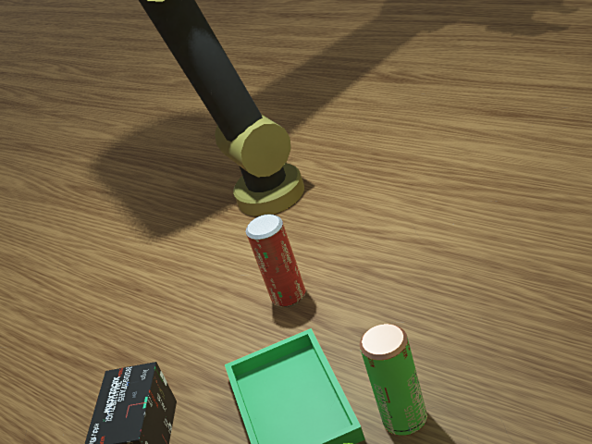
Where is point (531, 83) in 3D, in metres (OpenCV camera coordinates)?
(0.436, -0.256, 1.493)

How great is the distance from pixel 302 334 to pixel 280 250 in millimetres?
120

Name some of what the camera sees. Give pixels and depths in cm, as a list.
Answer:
- tray (292, 395): 102.1 cm

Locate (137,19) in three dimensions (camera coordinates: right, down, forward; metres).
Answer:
(-0.472, -0.602, 2.401)

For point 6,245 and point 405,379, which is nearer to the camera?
point 405,379

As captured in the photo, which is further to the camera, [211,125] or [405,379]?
[211,125]

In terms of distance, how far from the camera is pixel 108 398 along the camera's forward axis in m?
1.00

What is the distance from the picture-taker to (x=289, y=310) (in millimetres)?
1159

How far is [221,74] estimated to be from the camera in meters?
1.24

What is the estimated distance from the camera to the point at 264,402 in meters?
1.02

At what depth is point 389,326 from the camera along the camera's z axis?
34.86 inches

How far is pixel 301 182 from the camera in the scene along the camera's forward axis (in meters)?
1.39

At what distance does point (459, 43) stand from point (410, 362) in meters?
1.01

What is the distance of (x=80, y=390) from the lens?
1.14 metres

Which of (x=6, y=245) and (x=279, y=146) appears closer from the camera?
(x=279, y=146)

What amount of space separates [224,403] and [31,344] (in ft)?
1.26

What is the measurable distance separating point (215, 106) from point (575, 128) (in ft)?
1.95

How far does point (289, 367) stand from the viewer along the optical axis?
106.2 cm
